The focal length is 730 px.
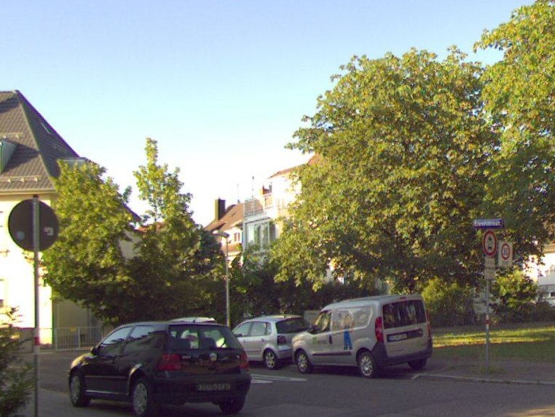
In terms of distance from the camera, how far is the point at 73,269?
31.7 metres

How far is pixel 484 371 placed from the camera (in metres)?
15.2

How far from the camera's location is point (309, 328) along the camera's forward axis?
18995 millimetres

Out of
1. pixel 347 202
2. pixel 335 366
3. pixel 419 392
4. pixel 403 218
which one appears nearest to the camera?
pixel 419 392

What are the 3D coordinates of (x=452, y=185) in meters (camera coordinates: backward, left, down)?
(-23.67, -5.81, -0.75)

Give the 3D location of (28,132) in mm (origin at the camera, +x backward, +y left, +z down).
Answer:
(-39656, 12611, -3644)

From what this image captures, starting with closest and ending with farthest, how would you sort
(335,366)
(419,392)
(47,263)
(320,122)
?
(419,392)
(335,366)
(320,122)
(47,263)

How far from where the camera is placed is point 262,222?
153ft

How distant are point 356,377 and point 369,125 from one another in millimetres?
11374

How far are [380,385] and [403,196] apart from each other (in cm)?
1237

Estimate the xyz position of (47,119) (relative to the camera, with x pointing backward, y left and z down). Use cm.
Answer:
(-4436, 1304, -480)

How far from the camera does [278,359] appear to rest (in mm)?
21055

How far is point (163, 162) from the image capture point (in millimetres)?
33682

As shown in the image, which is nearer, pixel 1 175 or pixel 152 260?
pixel 152 260

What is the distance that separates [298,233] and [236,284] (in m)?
9.95

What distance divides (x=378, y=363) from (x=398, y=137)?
11.5 m

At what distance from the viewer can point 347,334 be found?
17.5m

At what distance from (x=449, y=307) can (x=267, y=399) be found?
1225 inches

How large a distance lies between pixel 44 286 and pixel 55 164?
248 inches

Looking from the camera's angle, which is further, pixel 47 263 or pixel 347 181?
pixel 47 263

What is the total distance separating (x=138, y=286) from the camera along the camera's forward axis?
3246cm

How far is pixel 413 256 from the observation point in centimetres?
2827
